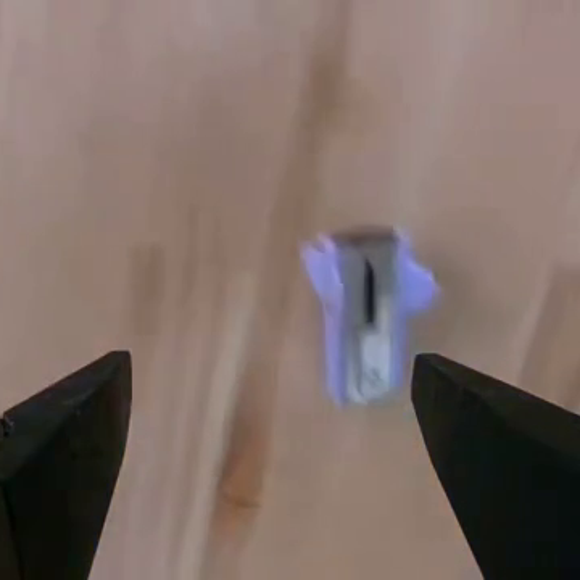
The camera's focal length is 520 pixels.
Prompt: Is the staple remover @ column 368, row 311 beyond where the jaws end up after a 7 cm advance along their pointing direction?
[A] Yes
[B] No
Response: [B] No

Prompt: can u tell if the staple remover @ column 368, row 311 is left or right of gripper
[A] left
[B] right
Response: [B] right

